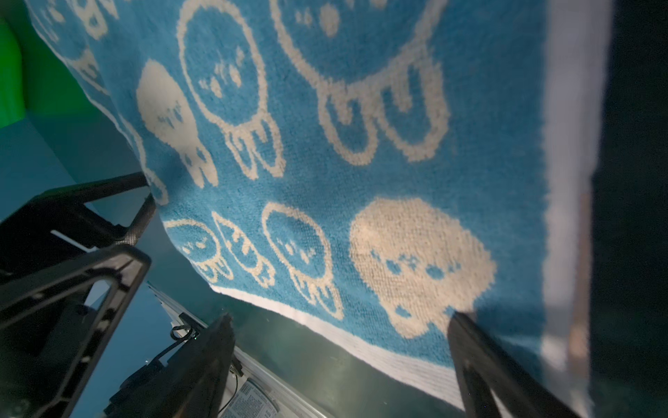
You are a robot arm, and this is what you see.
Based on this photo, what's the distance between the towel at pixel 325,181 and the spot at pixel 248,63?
4.9 cm
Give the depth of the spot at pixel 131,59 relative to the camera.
12.5 cm
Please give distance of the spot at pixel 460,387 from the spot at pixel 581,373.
3.6 cm
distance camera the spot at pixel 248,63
8.5 cm
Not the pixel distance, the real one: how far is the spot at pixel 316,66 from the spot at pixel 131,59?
12.0 cm
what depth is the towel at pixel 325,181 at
9.2 cm
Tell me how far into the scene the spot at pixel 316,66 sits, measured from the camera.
7.3 cm
